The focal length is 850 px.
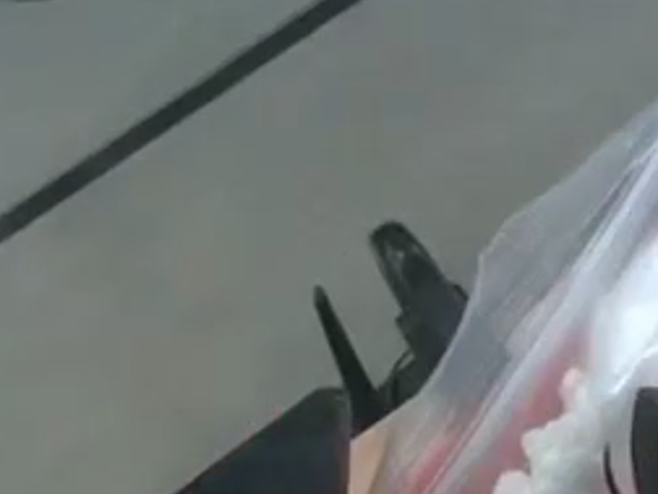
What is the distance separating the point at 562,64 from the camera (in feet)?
4.71

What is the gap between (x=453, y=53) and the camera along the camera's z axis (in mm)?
1559

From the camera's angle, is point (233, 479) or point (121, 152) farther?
point (121, 152)

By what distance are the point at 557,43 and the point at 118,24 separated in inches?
42.72

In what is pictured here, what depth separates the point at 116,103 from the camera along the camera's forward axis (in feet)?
6.22

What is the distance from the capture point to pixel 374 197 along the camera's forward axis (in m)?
1.44

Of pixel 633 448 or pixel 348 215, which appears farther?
pixel 348 215

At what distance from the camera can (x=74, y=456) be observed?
1.40m

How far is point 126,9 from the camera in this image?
2.09 m

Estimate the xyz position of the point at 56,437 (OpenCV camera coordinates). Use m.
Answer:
(-0.443, 0.314, 1.439)

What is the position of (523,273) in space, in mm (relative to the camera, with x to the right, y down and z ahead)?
(28, 4, 117)

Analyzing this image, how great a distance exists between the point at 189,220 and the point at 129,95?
44.4cm

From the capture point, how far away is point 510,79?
146.8 centimetres

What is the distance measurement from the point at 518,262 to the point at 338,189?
137.3cm

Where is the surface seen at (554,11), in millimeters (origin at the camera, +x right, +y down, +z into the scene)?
(414, -428, 1515)

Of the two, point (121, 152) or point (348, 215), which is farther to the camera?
point (121, 152)

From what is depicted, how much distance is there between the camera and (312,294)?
4.530ft

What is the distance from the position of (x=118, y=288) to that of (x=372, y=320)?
51.7 centimetres

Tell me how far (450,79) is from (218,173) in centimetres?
47.0

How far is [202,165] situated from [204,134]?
8.5 cm

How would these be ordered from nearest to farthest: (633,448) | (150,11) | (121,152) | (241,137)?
1. (633,448)
2. (241,137)
3. (121,152)
4. (150,11)

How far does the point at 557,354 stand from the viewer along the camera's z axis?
0.11 metres

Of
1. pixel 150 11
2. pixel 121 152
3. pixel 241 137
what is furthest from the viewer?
pixel 150 11
